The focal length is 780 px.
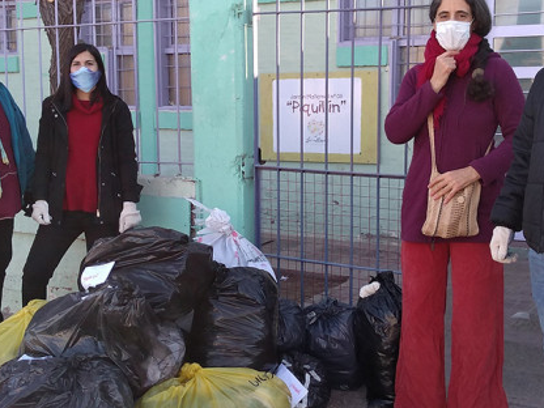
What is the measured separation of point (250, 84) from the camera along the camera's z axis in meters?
4.74

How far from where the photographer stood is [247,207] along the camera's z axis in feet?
15.6

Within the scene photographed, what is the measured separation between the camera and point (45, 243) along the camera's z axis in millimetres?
4658

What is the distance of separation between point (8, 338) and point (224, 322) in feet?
3.24

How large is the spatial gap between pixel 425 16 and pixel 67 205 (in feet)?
13.7

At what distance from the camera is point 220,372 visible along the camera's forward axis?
3.37m

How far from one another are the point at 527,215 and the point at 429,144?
759 millimetres

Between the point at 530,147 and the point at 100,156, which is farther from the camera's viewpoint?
the point at 100,156

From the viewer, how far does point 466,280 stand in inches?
133

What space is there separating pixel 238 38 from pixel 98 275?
1.76 meters

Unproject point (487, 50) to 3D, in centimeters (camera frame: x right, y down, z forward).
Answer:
(95, -68, 341)

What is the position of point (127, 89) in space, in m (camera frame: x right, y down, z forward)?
(-1.57, -1.24, 8.53)

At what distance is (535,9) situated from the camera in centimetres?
745

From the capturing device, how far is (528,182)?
2.78 m

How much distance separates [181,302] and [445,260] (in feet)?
3.95

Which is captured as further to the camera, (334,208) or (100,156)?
(334,208)

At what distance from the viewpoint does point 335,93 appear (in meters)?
6.86

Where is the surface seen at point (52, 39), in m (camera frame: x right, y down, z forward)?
(-1.56, -1.17, 5.62)

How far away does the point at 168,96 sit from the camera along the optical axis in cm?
797

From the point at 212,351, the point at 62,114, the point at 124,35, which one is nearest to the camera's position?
the point at 212,351

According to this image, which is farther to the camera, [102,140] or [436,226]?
[102,140]

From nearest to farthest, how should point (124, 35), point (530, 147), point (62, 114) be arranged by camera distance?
point (530, 147), point (62, 114), point (124, 35)

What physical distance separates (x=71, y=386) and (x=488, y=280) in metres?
1.78
